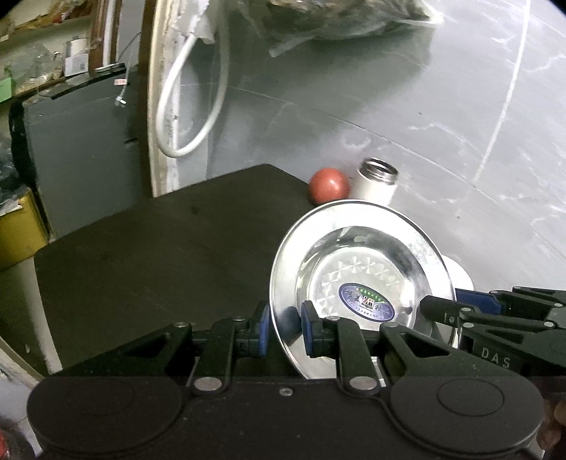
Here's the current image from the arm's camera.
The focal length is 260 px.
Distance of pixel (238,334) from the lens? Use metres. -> That's 0.095 metres.
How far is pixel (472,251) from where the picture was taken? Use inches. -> 13.5 inches.
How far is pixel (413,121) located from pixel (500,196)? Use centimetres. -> My estimate is 17.2 centimetres.
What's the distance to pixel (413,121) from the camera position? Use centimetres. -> That's 33.0 centimetres.
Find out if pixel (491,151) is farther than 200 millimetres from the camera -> yep
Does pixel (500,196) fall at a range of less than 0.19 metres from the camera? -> nope
